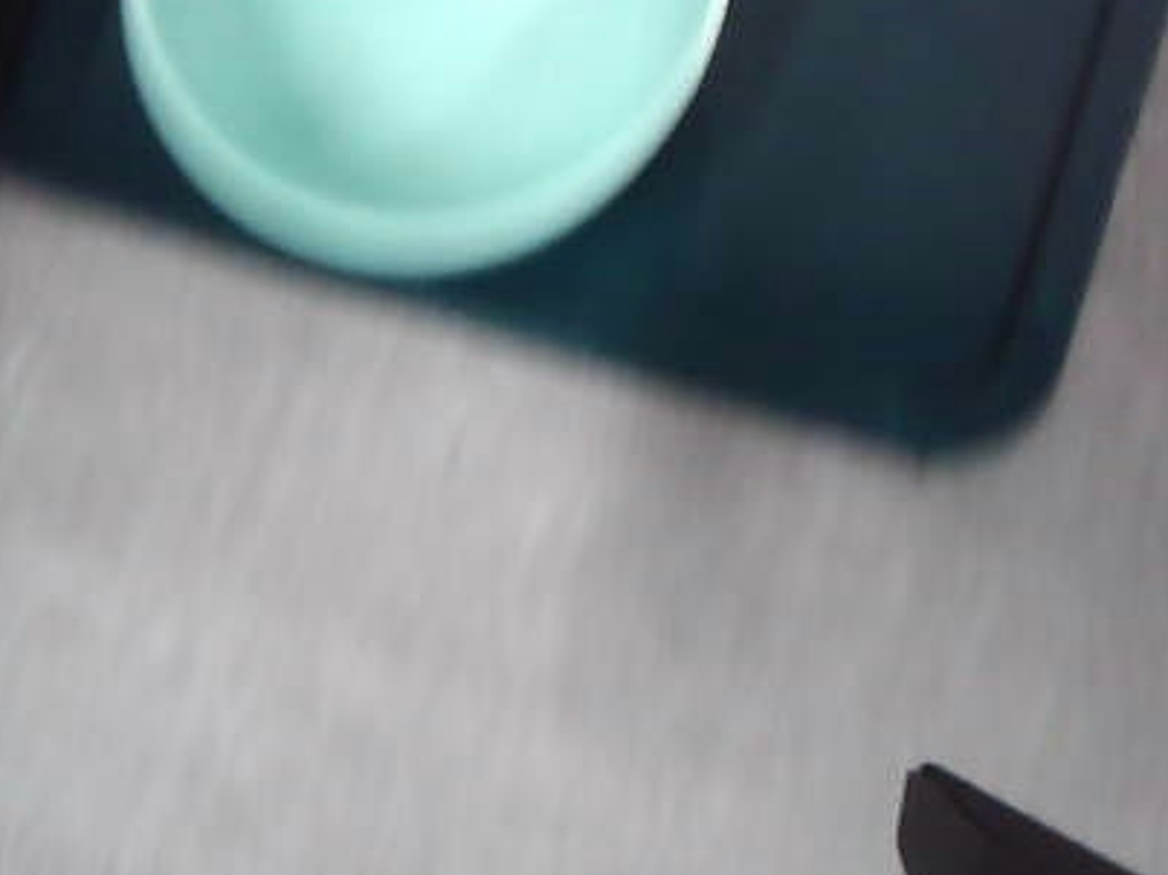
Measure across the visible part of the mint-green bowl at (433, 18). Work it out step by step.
Real size ≈ 11.4 cm
Opposite edges: (126, 42), (714, 42)
Size in pixels = 714 - 126 = 588 px
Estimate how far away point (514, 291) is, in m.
0.302
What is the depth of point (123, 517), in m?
0.312
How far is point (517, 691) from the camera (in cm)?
29.6
